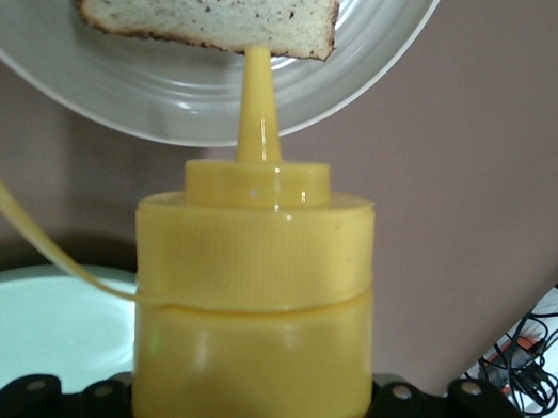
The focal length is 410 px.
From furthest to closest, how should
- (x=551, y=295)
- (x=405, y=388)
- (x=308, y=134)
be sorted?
(x=551, y=295) > (x=308, y=134) > (x=405, y=388)

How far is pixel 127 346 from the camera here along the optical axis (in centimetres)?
31.6

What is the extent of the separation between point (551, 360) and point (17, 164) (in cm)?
72.5

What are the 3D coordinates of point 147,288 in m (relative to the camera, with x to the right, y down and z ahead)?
(-0.029, 0.017, 0.092)

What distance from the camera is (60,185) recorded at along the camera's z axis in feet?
0.726

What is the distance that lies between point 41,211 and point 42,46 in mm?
101

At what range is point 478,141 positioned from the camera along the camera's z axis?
285mm

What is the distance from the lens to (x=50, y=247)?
0.237 meters

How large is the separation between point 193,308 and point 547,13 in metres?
0.264

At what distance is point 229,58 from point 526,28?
17.7 centimetres

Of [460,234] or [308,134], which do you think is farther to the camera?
[460,234]

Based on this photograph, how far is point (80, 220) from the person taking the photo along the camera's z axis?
23.9 cm

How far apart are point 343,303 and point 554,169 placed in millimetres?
323

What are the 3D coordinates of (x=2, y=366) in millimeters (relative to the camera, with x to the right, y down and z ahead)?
(-190, 108, 292)

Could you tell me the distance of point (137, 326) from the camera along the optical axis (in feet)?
0.315

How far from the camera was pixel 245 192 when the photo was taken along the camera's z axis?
8.7 centimetres

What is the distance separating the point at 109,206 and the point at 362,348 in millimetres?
181

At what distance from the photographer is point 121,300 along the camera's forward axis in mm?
278

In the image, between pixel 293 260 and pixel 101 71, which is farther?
pixel 101 71

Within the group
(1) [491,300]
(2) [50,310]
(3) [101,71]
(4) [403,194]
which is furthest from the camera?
(1) [491,300]

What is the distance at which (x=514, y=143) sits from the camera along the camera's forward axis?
29.6cm

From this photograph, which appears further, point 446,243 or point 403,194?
point 446,243

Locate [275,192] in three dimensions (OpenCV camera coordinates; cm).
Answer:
(-0.1, -0.4, 8.8)
